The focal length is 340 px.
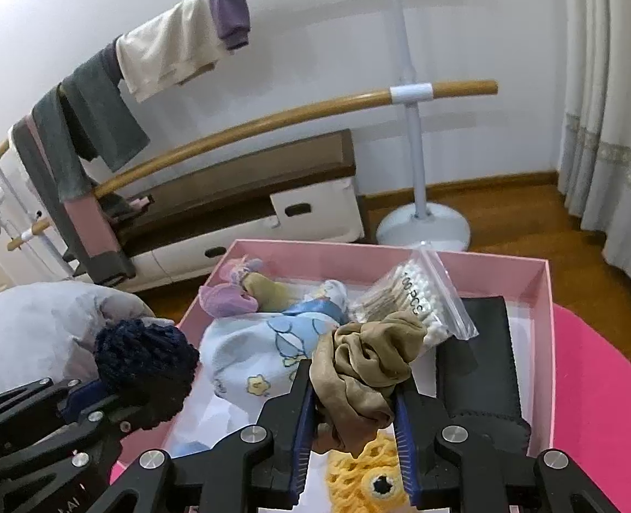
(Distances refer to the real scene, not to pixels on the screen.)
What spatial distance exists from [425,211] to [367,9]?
86.4cm

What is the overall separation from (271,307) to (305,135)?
126.4 cm

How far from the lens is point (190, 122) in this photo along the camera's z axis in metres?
1.350

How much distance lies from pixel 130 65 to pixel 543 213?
71.67 inches

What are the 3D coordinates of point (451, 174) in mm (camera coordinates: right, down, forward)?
(650, -414, 1521)

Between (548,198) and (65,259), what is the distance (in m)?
2.560

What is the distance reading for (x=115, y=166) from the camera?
111.0 cm

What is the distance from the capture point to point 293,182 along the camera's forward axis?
3.900 feet

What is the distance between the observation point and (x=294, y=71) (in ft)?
3.979

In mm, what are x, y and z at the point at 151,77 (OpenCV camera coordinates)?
(-552, -596, 906)

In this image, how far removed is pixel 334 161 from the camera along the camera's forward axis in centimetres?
118.8

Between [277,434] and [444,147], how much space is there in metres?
1.574

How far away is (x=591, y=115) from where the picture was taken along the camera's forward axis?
0.870m

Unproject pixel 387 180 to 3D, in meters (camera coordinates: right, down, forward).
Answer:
(0.333, -0.363, 1.535)

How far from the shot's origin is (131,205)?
4.626 feet

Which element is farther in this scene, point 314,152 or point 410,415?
point 314,152

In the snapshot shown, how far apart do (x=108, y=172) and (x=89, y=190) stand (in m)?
0.136

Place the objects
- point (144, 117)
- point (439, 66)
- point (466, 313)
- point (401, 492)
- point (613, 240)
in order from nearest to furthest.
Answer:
point (401, 492)
point (466, 313)
point (613, 240)
point (439, 66)
point (144, 117)

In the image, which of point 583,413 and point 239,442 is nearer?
point 239,442

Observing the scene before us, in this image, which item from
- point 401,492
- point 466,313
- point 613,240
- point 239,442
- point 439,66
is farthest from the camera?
point 439,66

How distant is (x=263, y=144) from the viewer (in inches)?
56.15

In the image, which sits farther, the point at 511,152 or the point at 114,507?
the point at 511,152

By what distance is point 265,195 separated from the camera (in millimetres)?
1210
